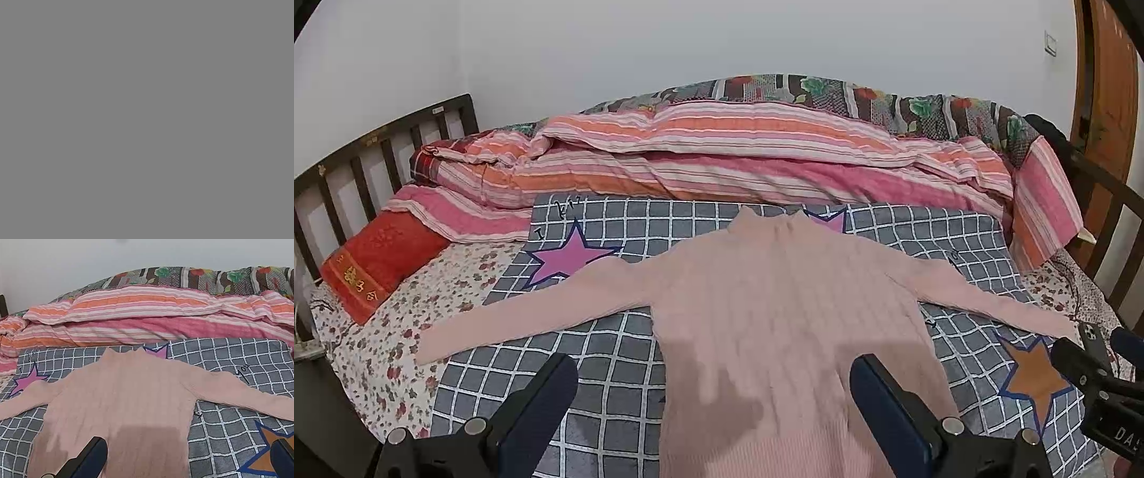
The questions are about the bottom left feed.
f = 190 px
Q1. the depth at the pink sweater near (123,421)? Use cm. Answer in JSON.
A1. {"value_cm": 37.7}

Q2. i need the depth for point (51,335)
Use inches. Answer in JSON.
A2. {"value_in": 26.8}

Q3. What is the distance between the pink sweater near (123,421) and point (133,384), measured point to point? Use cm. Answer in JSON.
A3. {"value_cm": 13.2}

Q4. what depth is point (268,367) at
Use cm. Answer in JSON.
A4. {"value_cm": 46.7}

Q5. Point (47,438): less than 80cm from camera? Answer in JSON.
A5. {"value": true}

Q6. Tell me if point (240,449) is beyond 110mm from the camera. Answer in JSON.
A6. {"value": true}

